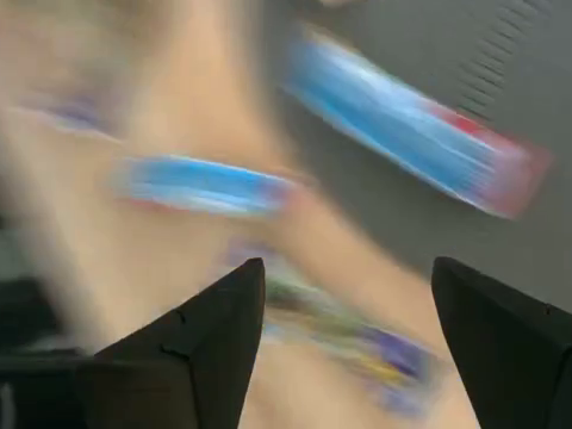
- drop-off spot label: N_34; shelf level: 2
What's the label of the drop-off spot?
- N_34
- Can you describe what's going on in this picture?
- A black two-fingered gripper is over a tan surface with several colorful wrapped-looking items on it. A blue and red item lies on a dark grey area at the upper right, and a similar one is on the tan surface. Most of the scene is smeared by motion blur.
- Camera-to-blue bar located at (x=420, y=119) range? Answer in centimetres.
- Roughly 19.0 cm from the viewpoint.
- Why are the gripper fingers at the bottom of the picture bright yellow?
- They're not yellow; they're black.
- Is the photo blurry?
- Yes, most of it is.
